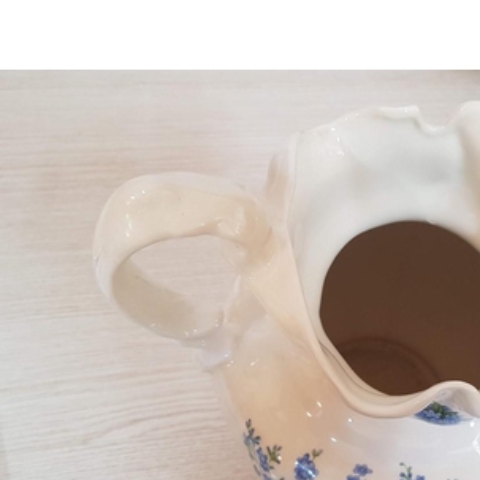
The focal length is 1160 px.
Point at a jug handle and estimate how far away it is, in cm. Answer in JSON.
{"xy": [167, 222], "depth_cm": 44.2}
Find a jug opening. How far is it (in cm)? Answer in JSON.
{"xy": [415, 308], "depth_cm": 53.8}
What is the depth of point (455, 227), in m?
0.55
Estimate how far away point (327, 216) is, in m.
0.51
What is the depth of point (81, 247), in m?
0.69
